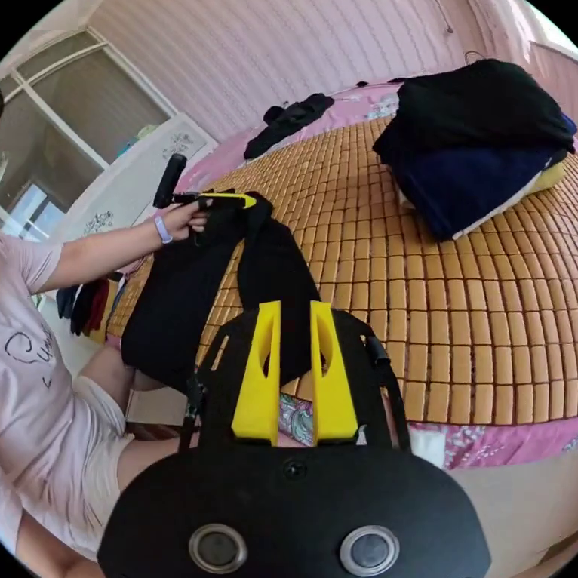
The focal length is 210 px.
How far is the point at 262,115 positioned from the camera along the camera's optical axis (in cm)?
147.3

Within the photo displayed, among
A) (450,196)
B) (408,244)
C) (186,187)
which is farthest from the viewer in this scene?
(186,187)

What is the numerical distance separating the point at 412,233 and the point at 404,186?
2.74 inches

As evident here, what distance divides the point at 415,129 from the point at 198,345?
502 mm

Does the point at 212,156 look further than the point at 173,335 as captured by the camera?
Yes

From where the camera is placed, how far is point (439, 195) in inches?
8.44

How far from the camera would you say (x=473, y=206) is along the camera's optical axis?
189 millimetres

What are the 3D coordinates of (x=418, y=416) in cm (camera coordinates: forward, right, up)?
(16.4, 13.0, -12.6)

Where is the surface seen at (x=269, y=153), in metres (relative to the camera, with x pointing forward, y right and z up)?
(0.805, -0.085, 0.580)

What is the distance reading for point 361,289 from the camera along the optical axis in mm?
273

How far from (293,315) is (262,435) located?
0.813ft

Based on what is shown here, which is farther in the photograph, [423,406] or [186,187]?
[186,187]

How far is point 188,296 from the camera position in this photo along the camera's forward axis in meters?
0.47

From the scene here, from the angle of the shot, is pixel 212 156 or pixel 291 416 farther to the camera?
pixel 212 156

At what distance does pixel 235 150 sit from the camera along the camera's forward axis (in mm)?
1194

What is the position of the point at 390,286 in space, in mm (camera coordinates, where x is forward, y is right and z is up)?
(254, 130, 5)

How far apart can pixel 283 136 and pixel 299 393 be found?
3.369ft

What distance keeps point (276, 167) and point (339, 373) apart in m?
0.73

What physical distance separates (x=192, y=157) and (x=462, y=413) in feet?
7.11

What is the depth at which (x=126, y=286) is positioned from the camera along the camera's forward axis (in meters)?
0.85

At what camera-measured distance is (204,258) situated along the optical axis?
1.696ft

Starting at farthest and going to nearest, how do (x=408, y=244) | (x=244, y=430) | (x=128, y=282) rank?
1. (x=128, y=282)
2. (x=408, y=244)
3. (x=244, y=430)

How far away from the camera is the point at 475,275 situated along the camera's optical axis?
0.20m
